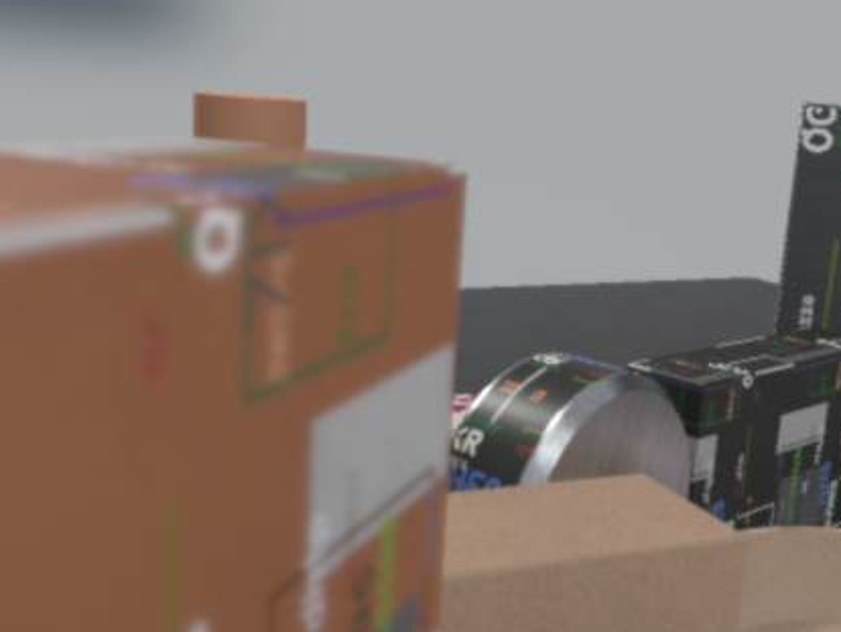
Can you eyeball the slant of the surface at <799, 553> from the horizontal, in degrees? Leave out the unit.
74
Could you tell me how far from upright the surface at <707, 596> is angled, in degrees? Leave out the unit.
0
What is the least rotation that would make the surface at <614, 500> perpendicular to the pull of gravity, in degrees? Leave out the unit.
0
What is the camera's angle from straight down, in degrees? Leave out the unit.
78
